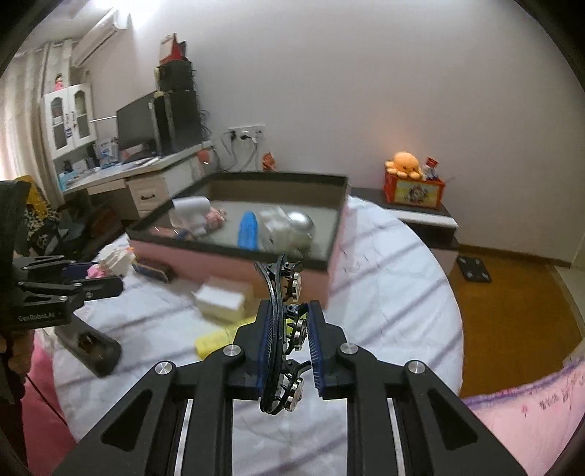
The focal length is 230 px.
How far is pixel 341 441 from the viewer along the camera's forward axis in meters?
0.11

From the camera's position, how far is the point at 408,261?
0.26m

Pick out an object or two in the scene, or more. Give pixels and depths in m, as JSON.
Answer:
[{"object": "black headband", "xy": [283, 330], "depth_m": 0.107}]

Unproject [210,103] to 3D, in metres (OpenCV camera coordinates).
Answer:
(-0.508, -0.957, 1.179)

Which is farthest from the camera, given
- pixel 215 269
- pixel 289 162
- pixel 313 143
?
pixel 289 162

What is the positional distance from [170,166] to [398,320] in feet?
3.95

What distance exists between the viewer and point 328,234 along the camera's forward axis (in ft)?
1.04

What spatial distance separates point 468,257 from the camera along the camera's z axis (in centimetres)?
127.1

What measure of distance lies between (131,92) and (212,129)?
0.93m

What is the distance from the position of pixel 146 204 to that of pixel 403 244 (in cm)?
126.1

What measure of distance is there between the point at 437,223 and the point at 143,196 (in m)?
1.56

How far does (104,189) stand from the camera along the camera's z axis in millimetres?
1062

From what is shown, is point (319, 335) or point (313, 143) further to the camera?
point (313, 143)

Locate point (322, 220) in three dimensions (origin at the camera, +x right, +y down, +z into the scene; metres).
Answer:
(0.054, -0.048, 0.351)

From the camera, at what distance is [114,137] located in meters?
1.43

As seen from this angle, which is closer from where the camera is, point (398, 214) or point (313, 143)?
point (398, 214)

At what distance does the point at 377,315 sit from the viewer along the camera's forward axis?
0.652 feet

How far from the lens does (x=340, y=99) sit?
1.03m
